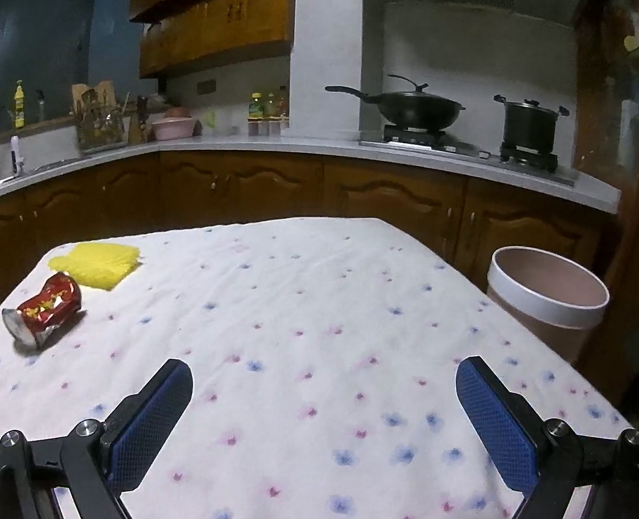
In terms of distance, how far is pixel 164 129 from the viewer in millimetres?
1696

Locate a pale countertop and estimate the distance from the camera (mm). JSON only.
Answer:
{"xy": [285, 147], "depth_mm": 1053}

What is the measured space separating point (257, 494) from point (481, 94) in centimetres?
150.0

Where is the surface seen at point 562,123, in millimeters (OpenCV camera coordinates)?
(1040, -593, 1001)

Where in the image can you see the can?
(43, 308)

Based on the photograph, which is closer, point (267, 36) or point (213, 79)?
point (267, 36)

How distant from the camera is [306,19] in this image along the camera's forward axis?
1116 mm

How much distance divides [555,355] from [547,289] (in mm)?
267

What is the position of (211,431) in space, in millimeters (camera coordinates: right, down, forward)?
(-75, 118, 191)

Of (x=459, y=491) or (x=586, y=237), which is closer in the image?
(x=459, y=491)

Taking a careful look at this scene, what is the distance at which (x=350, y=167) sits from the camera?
980 millimetres

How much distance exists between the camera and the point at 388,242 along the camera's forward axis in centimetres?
49.7

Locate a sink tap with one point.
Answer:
[14,152]

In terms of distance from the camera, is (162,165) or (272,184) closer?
(272,184)

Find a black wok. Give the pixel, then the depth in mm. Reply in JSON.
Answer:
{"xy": [415, 111], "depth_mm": 1017}

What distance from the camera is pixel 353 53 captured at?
3.606 feet

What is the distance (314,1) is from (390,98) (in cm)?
61.8

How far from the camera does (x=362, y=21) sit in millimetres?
1023

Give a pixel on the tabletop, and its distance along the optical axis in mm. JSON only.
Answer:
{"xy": [316, 321], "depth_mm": 318}

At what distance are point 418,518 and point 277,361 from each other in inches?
6.70

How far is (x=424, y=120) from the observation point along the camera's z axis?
103.9 centimetres

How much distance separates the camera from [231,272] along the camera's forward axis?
408 mm

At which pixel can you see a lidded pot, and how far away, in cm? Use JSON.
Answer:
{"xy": [530, 123], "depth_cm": 84.7}
